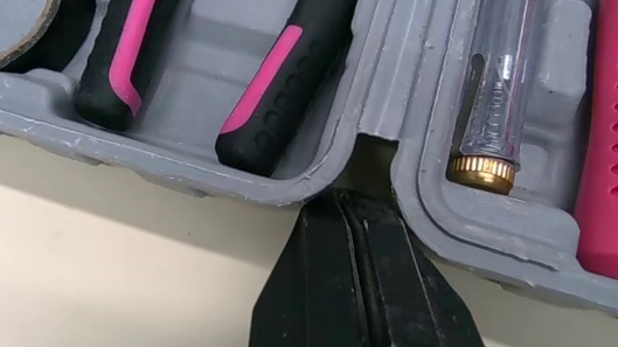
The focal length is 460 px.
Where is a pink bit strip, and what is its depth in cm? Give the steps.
Location: (287, 40)
Endpoints: (230, 131), (295, 26)
Size in pixels = sqrt((295 - 230)^2 + (131 - 26)^2) = 123 px
Physical size: about 2.6 cm
Depth = focal length * physical size / size in pixels = 460 * 2.6 / 123 = 9.7 cm
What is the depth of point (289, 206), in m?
0.08
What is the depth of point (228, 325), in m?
0.10
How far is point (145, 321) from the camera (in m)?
0.10
